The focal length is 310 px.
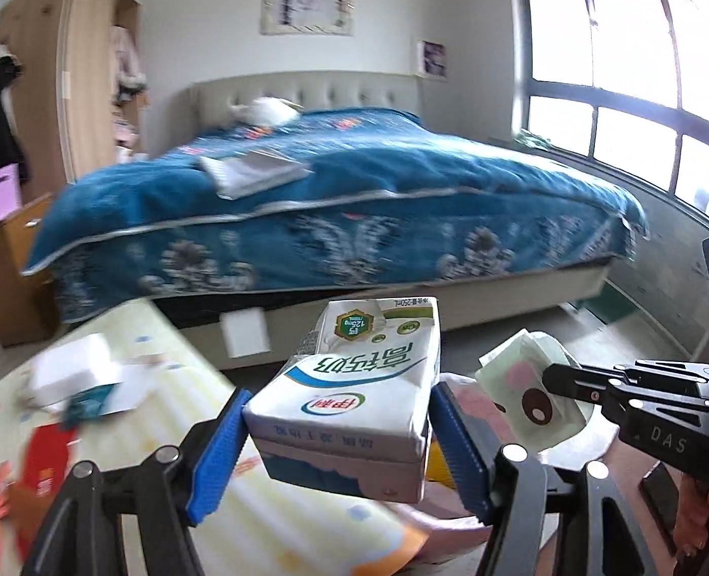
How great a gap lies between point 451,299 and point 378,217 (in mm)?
324

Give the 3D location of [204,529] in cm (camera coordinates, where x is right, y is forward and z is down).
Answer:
(-10.1, 14.6, 16.2)

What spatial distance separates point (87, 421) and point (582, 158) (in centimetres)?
241.6

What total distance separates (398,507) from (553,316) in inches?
44.52

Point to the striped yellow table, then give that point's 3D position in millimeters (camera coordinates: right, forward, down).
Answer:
(289, 531), at (-41, 156, 158)

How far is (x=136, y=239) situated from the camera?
0.435 m

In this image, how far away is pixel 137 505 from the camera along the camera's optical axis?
4.3 cm

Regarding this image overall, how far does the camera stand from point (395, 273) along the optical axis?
24.40 inches

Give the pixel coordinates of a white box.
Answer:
(71, 373)

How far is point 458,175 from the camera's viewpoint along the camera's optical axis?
55.3cm

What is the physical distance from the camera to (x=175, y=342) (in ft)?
1.146

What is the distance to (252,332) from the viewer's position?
602 millimetres

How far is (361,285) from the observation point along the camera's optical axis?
0.621 meters

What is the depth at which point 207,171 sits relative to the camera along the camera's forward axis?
49.6cm

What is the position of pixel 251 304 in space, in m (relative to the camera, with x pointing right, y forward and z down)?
(-0.201, 0.589, 0.030)

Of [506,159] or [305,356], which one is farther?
[506,159]

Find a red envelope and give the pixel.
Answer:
[44, 465]

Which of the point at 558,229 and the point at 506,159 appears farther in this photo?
the point at 558,229

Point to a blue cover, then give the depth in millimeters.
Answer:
[341,216], 529 millimeters

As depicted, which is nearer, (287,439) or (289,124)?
(287,439)

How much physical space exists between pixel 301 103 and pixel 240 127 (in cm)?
55.6
